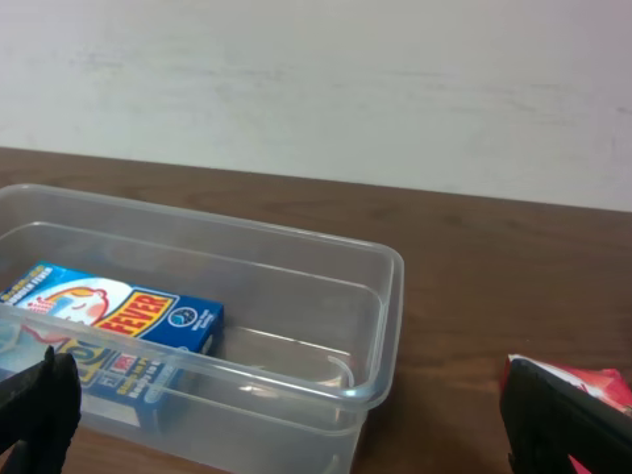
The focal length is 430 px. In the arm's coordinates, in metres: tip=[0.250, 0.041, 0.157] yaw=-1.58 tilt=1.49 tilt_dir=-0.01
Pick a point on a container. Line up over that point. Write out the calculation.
Container: pixel (274, 399)
Where the gripper would land: below the image
Offset right in the image ≈ -0.009 m
Offset up in the image ≈ 0.067 m
Image right, in the arm's axes = (cos(yaw), sin(yaw)) = (cos(-1.58), sin(-1.58)) = (-0.009, -1.000)
Image up, in the arm's axes = (-sin(yaw), cos(yaw)) = (1.000, -0.009)
Move = offset right · image right + offset up · image up = -0.009 · (-0.009, -1.000) + 0.067 · (1.000, -0.009) = (0.067, 0.008) m
Goal = tip + move = (0.250, 0.041) + (0.067, 0.008) = (0.317, 0.049) m
Length of the move = √(0.067² + 0.008²) = 0.067 m
Lined up before the move (within 0.02 m)? 0.067 ≥ 0.02, so no
